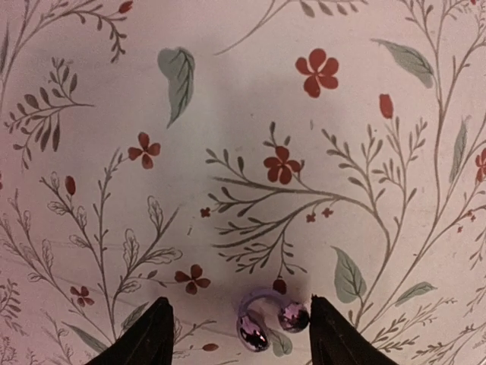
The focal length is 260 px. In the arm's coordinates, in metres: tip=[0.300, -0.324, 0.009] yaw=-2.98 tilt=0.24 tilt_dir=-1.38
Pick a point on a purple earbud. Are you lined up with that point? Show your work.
Purple earbud: at (253, 333)
Where the gripper would land: (241, 298)
Offset right in the image ~ 0.005 m
Offset up in the image ~ -0.015 m
Image right, in the arm's axes = (cos(yaw), sin(yaw)) = (cos(-2.98), sin(-2.98)) = (-0.987, -0.161)
Image up, in the arm's axes = (-sin(yaw), cos(yaw)) = (0.161, -0.987)
Move = offset right * image right + offset up * image up = 0.005 * (-0.987, -0.161) + (-0.015) * (0.161, -0.987) = (-0.007, 0.014) m
New position = tip + move = (0.300, -0.324) + (-0.007, 0.014) = (0.293, -0.310) m
Length of the move = sqrt((-0.007)**2 + 0.014**2) = 0.016 m
Lined up (within 0.02 m)? 0.016 < 0.02, so yes
